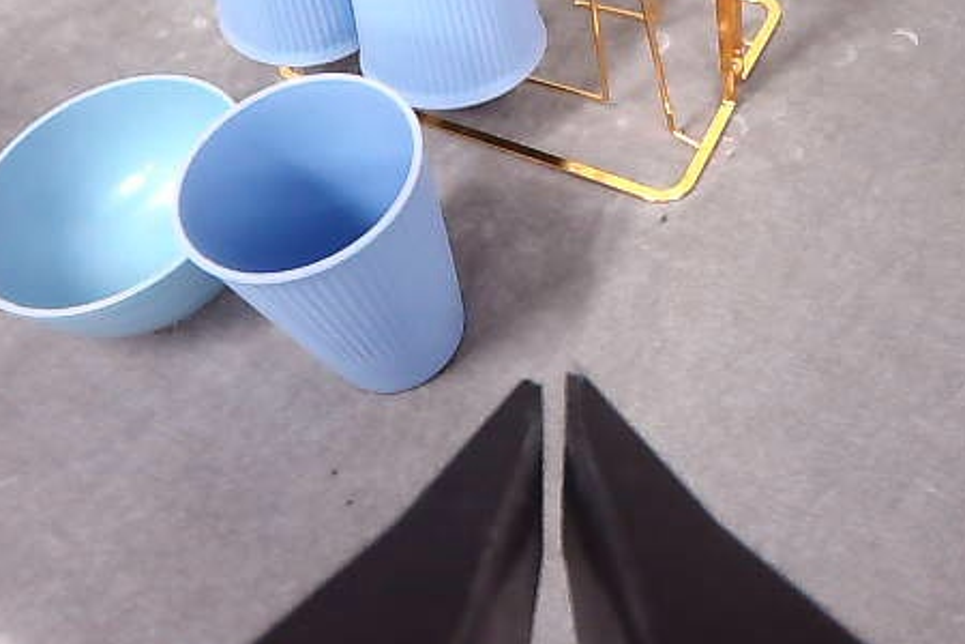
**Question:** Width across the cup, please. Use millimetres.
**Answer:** 79 mm

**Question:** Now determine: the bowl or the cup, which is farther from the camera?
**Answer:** the bowl

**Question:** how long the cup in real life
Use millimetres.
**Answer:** 113 mm

